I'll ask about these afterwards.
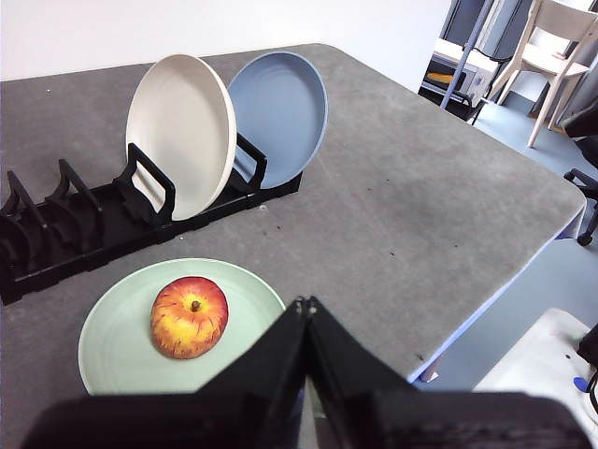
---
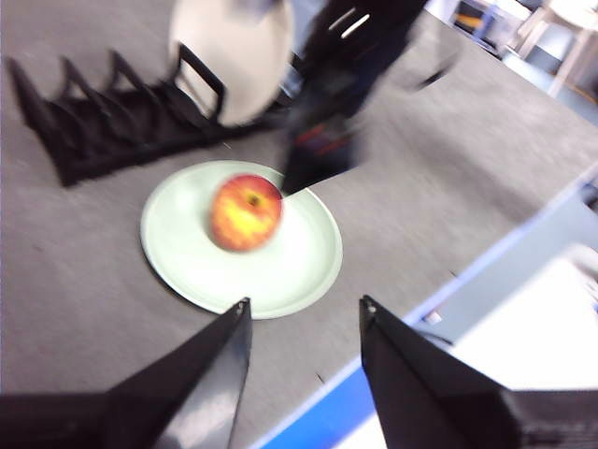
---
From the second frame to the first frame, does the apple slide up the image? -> no
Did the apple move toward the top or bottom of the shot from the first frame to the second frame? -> top
